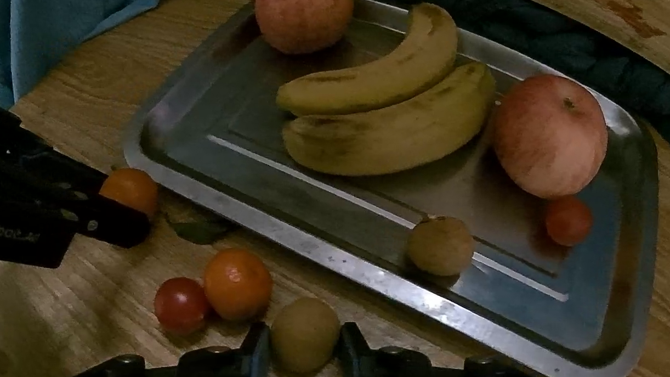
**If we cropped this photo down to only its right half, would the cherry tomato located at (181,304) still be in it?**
no

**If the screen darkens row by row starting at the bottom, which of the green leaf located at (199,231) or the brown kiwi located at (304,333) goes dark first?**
the brown kiwi

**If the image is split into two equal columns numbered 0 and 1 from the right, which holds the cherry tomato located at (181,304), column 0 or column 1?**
column 1

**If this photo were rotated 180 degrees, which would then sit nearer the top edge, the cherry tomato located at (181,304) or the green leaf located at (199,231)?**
the cherry tomato

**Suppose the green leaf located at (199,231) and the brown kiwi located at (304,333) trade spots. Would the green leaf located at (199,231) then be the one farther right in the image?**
yes

